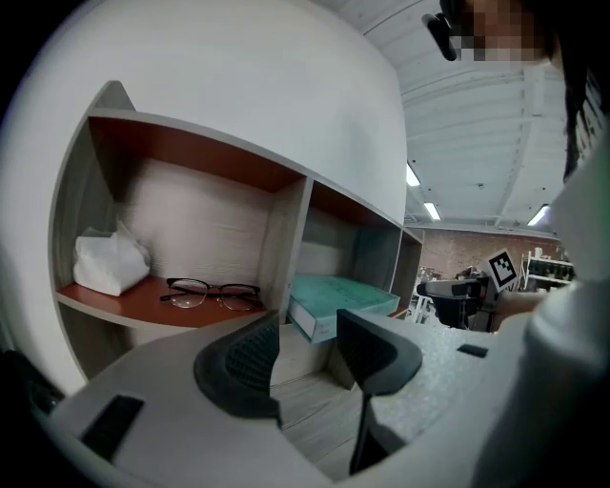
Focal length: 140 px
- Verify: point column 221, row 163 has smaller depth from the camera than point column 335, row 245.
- yes
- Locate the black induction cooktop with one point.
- I can't spot any black induction cooktop.
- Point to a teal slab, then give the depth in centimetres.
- column 338, row 300, 21.9 centimetres
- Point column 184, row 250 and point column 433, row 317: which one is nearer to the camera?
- Depth-wise, of point column 184, row 250 and point column 433, row 317, the nearer is point column 184, row 250.
